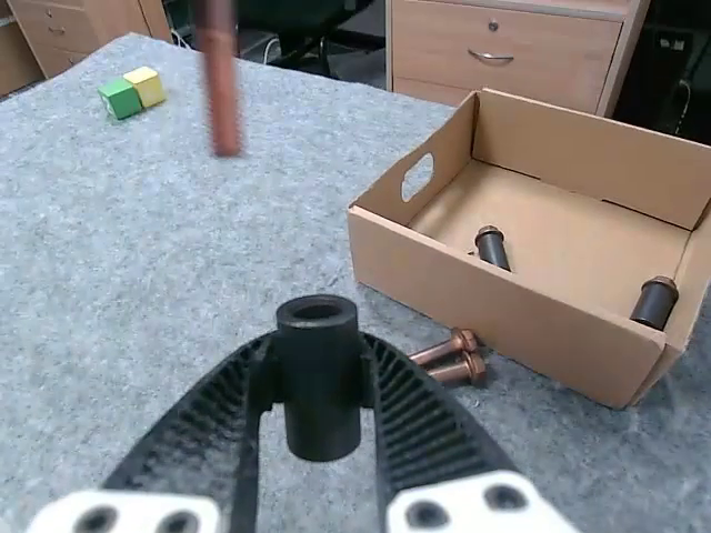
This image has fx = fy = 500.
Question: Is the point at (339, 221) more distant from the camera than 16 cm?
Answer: yes

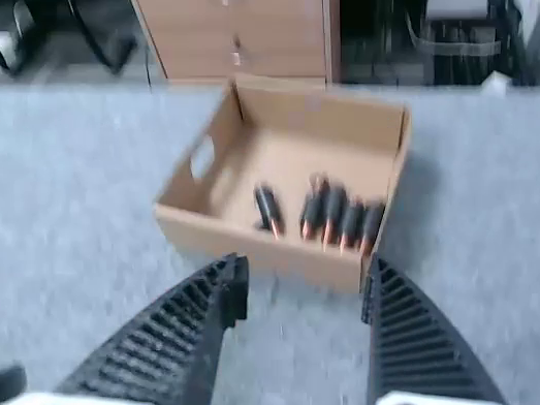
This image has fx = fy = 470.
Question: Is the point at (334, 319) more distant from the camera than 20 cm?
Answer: yes

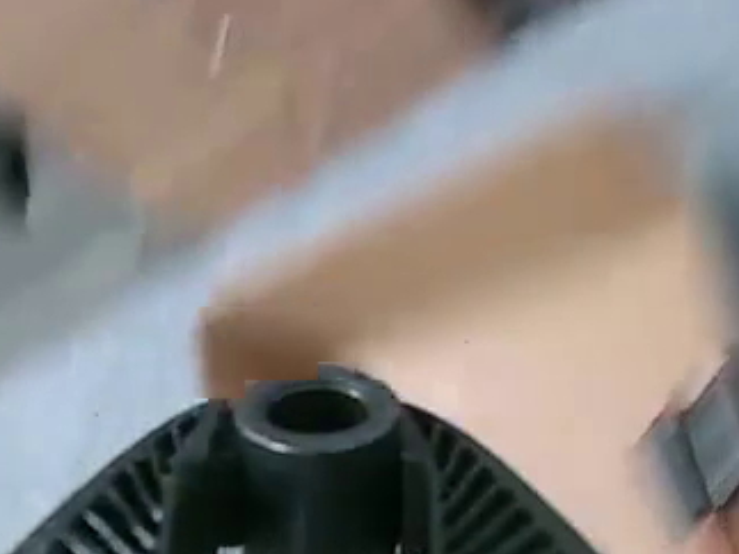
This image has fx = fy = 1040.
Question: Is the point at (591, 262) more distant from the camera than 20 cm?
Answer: yes

